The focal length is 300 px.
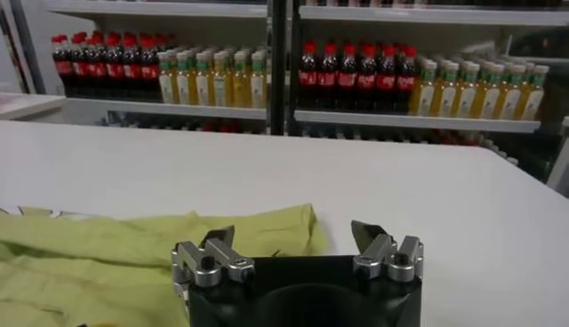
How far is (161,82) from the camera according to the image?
1.131m

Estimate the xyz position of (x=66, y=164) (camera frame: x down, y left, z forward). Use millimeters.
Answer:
(-4, 377, 497)

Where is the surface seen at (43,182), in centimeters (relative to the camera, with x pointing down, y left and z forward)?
(2.4, 36.9, 44.1)

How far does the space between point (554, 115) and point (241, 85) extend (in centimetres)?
109.5

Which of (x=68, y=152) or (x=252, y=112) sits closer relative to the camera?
(x=68, y=152)

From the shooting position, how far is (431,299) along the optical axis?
275mm

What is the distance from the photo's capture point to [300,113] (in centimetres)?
108.8

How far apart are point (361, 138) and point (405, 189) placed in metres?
0.887

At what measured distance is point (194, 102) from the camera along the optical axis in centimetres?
115.8

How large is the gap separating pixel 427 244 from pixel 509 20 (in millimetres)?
978

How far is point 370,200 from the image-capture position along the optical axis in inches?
16.98

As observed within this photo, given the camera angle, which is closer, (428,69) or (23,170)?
(23,170)

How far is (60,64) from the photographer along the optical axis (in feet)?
3.739

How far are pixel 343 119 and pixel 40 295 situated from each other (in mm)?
985

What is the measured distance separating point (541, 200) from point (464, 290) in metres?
0.281

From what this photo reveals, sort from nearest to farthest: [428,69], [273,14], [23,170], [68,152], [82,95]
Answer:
[23,170] → [68,152] → [273,14] → [428,69] → [82,95]

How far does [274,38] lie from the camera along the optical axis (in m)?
0.932

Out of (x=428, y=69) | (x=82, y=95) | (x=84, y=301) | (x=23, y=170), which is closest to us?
(x=84, y=301)

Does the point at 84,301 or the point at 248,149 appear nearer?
the point at 84,301

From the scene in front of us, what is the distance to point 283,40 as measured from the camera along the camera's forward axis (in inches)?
37.44

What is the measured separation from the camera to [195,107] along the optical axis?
1.138 metres

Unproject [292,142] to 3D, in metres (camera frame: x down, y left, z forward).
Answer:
(-0.051, -0.009, 0.616)

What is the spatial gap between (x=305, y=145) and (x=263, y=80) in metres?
0.585
